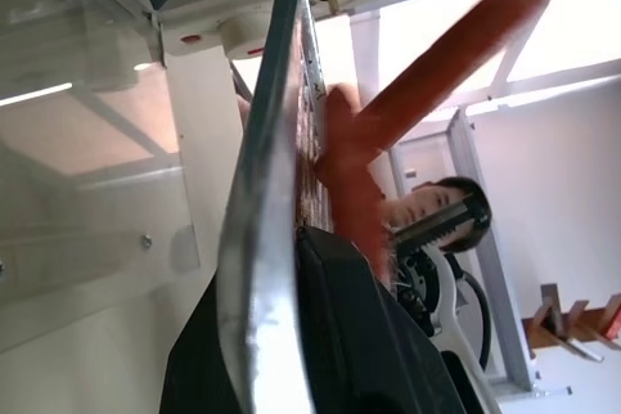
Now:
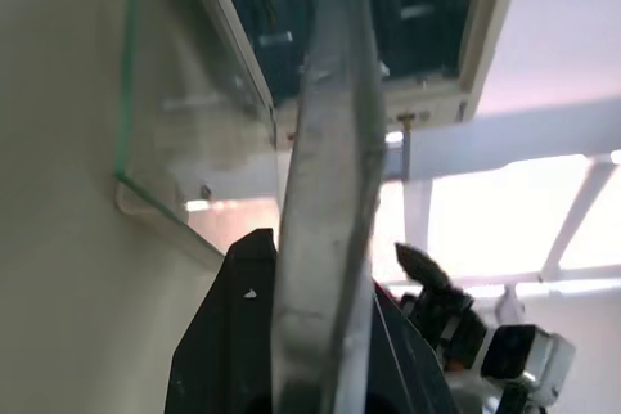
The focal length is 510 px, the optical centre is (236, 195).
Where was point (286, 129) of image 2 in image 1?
[176, 31]
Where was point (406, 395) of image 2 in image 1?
on the gripper
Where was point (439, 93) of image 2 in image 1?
out of view
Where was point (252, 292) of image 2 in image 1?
on the gripper
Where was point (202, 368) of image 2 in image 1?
on the gripper
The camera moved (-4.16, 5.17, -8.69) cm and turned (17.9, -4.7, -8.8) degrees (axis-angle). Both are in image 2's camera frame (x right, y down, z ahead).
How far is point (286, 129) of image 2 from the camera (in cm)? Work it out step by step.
Same point in image 1: (176, 31)
Lens distortion: small
Corrected for the turn = (176, 31) rotated by (-17.9, 4.7, 8.8) degrees = (233, 192)
Disparity in y = 192 - 129 = 63 px
Pixels from centre = 192 - 195 = -3 px
Depth = (focal length · move down - pixels from centre · move ahead) / disparity = (510 · 5.17 - (-3) · (-8.69)) / 63 = (2636.7 - 26.07) / 63 = 2610.63 / 63 = 41.4 cm
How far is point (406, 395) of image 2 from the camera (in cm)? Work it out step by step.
Same point in image 1: it moves with the camera, so can't triangulate
Depth ≈ 6.4 cm
